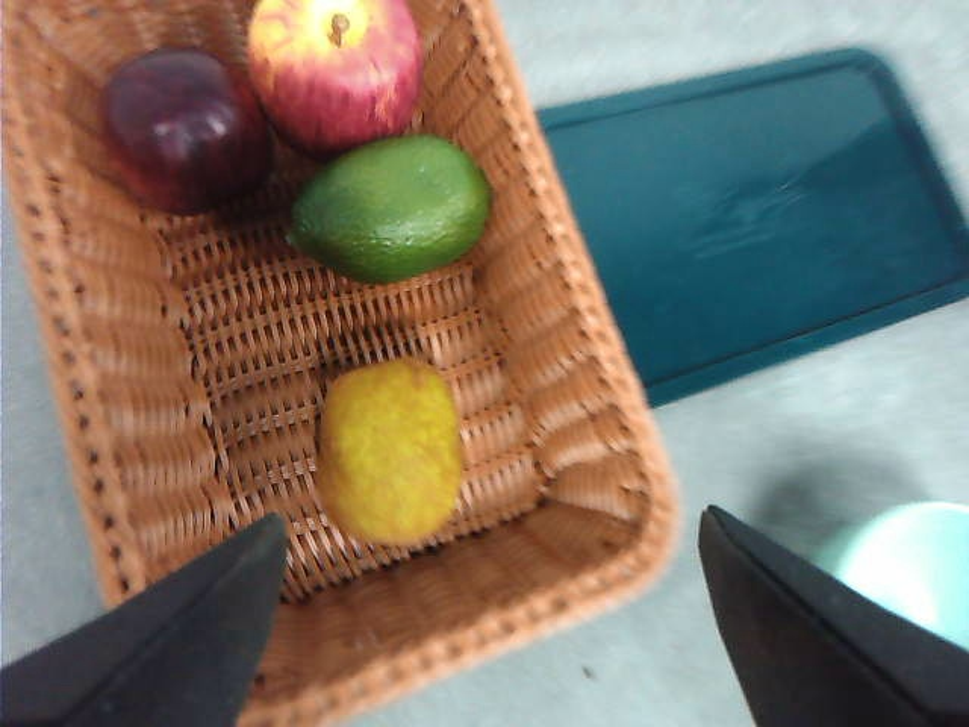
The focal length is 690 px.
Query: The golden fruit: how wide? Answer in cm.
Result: 5.3
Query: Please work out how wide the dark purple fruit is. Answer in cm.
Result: 5.5
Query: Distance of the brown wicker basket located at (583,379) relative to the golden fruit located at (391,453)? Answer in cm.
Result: 8.3
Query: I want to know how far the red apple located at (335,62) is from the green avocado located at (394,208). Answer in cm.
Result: 5.7
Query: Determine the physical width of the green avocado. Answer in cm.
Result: 5.5
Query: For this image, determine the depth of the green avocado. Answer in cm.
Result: 26.7
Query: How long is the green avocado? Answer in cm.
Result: 8.2
